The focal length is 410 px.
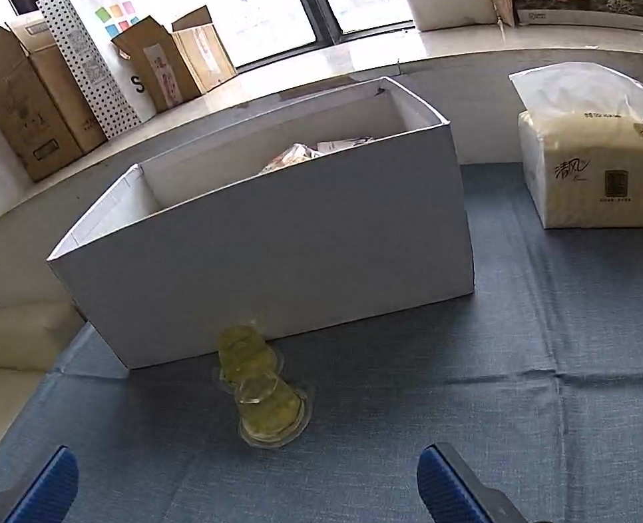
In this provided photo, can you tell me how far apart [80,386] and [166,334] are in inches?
4.65

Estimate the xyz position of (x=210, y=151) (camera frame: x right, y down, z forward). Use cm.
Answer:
(-11.4, -12.1, 42.1)

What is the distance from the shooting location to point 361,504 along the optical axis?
175mm

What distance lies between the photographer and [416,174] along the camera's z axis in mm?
231

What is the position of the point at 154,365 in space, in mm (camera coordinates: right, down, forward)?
(-137, 84, 311)

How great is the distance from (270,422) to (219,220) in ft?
0.40

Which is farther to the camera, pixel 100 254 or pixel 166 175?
pixel 166 175

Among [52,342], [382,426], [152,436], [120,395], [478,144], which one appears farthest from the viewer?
[52,342]

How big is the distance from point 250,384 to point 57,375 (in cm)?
25.1

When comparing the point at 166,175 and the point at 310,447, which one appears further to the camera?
the point at 166,175

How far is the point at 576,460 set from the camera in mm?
158

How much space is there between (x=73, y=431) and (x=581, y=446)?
35.6 centimetres

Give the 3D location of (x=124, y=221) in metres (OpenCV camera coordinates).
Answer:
(-0.192, -0.045, 0.374)

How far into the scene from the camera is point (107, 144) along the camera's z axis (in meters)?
0.75

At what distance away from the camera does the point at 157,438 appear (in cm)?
24.2

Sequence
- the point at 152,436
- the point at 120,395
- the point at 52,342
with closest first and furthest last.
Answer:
1. the point at 152,436
2. the point at 120,395
3. the point at 52,342

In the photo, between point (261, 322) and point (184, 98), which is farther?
point (184, 98)

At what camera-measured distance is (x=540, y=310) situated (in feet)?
0.80

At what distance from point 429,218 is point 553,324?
10.5 centimetres

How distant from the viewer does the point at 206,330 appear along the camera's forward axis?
0.29 m

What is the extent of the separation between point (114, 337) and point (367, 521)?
0.24 m

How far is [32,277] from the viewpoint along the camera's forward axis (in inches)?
30.81

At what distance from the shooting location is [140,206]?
412mm
